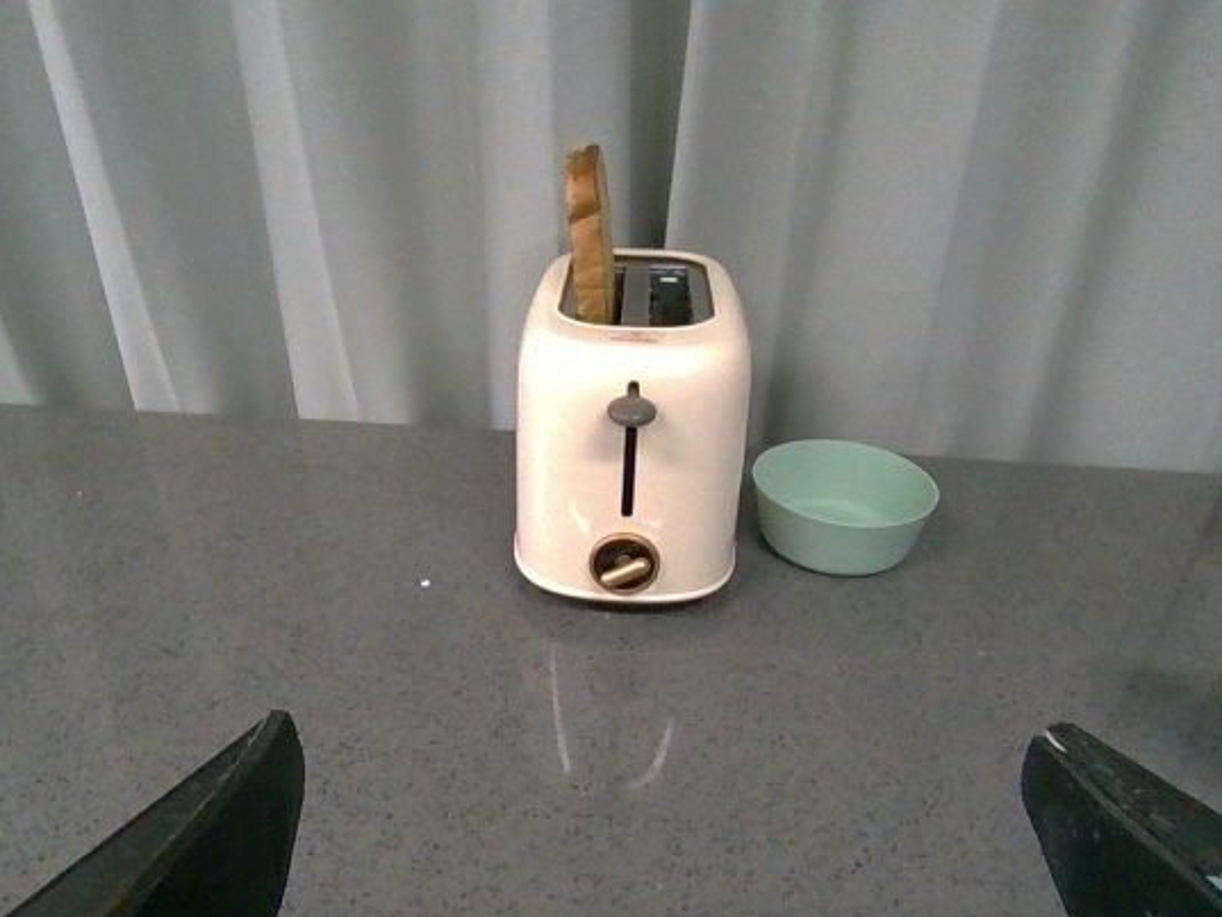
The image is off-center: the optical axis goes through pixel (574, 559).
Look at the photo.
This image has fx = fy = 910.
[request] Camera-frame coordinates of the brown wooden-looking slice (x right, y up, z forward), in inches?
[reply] [0.3, 7.5, 19.8]
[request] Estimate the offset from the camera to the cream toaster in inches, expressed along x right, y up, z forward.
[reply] [1.1, 3.0, 17.8]
